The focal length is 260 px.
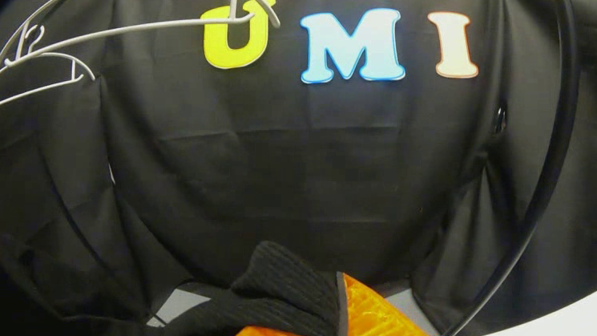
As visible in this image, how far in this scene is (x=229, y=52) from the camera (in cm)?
81.0

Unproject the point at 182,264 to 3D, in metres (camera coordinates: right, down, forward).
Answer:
(-0.573, 0.512, 1.061)

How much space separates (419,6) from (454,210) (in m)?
0.88

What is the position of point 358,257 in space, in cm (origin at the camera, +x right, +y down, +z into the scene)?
(22.8, 39.9, 93.4)

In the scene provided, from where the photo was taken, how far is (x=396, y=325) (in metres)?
0.08

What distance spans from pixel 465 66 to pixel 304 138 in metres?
0.62

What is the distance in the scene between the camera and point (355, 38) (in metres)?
0.72

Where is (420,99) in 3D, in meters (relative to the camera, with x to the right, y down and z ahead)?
(0.386, -0.252, 0.731)

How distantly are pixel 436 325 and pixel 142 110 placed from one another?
1590 mm

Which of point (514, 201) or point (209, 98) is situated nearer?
point (514, 201)

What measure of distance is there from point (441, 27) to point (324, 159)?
65.7 cm

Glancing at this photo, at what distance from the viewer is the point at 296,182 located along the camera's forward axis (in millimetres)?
869

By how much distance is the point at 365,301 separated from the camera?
0.333 ft

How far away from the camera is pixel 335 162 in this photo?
32.90 inches

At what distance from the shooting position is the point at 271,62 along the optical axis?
79.2cm

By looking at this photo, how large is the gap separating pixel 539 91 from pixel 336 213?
83.6cm

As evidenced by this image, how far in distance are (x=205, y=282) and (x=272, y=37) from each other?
1.22 metres

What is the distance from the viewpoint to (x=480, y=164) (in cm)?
75.8

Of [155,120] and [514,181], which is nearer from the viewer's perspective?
[514,181]

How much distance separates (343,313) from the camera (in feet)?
0.31
